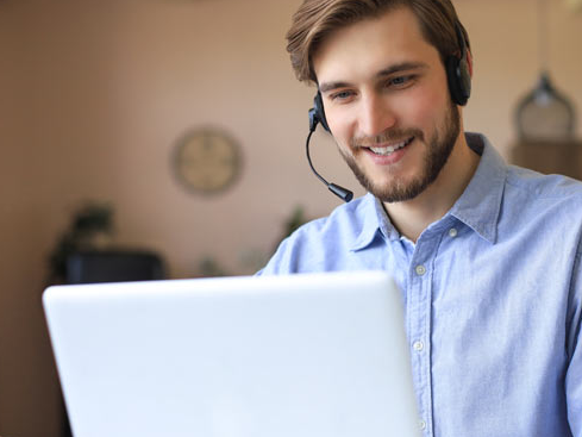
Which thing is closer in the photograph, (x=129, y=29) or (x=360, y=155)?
(x=360, y=155)

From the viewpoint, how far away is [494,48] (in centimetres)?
581

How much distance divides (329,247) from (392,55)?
14.0 inches

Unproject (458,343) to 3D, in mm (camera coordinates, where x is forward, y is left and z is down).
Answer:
(1307, -236, 176)

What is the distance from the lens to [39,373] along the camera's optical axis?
18.0 ft

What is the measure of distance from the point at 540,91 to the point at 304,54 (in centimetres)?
328

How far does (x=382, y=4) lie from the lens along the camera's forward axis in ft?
4.50

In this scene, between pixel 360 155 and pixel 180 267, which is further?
pixel 180 267

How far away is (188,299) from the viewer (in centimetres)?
85

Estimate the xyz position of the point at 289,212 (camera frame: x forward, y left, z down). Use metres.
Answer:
(5.65, 0.01, -0.04)

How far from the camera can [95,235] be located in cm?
542

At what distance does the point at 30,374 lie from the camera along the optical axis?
549cm

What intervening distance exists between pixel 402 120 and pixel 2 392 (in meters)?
4.62

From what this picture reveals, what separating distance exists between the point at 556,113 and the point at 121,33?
2.73m

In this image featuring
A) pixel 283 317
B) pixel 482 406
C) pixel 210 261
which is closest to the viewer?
pixel 283 317

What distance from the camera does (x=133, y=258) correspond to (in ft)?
16.2

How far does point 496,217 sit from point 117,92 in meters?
4.60

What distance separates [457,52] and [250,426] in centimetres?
82

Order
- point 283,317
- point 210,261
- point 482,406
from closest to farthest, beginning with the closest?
point 283,317
point 482,406
point 210,261

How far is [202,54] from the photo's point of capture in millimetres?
5758

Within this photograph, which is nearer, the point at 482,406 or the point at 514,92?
the point at 482,406

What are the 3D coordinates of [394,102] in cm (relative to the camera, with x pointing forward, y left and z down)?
(137, -15, -17)

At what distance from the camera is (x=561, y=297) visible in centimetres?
125
